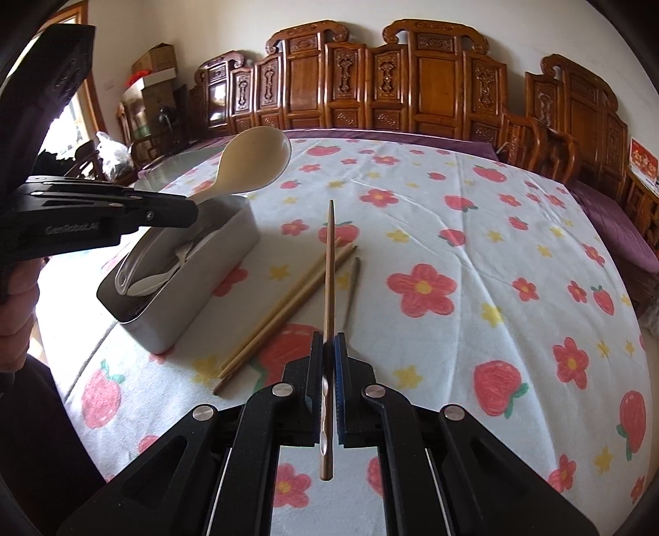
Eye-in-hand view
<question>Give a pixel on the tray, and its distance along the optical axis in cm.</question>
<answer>(x=214, y=264), 24.8 centimetres</answer>
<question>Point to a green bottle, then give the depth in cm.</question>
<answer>The camera can't see the green bottle from here.</answer>
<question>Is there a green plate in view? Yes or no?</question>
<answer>no</answer>
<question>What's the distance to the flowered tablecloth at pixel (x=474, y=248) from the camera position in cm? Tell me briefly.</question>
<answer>About 26.8 centimetres.</answer>
